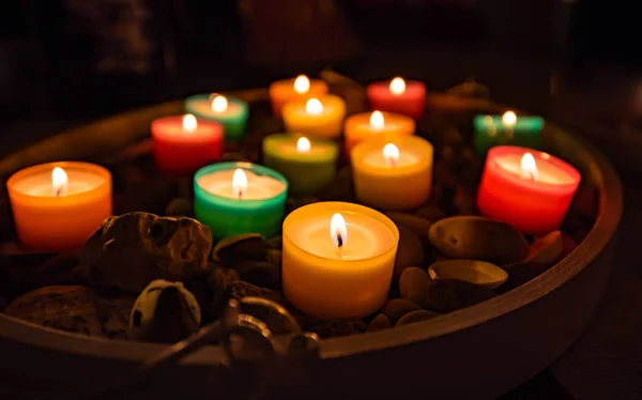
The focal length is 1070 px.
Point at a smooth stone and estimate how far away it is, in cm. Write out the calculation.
Pixel: (144, 250)
Edges: (80, 260), (211, 242)
Size in the image = √((211 − 80)² + (260 − 242)²) = 132 px
Actual size ≈ 4.7 cm
Depth = focal length × actual size ÷ size in the image = 1070 × 4.7 ÷ 132 = 38.1 cm
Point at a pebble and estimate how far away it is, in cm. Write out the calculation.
Pixel: (478, 240)
Edges: (429, 232), (528, 247)
Size in the image = √((528 − 429)² + (247 − 232)²) = 100 px
Actual size ≈ 3.9 cm
Depth = focal length × actual size ÷ size in the image = 1070 × 3.9 ÷ 100 = 41.7 cm
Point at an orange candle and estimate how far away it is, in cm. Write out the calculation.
Pixel: (59, 203)
Edges: (14, 216), (110, 188)
Size in the image = √((110 − 14)² + (216 − 188)²) = 100 px
Actual size ≈ 3.9 cm
Depth = focal length × actual size ÷ size in the image = 1070 × 3.9 ÷ 100 = 41.7 cm
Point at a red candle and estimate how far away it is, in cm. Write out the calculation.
Pixel: (526, 188)
Edges: (482, 178), (571, 199)
Size in the image = √((571 − 482)² + (199 − 178)²) = 91 px
Actual size ≈ 3.8 cm
Depth = focal length × actual size ÷ size in the image = 1070 × 3.8 ÷ 91 = 44.7 cm
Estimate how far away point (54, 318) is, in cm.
36.0
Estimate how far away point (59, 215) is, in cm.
41.2
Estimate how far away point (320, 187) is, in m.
0.465
